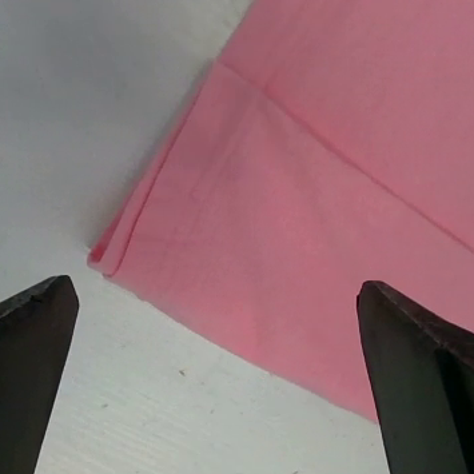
[INFO] the pink cloth at 431,114 left-right relation to gripper: Right
[INFO] the pink cloth at 431,114 depth value: 23.2 cm
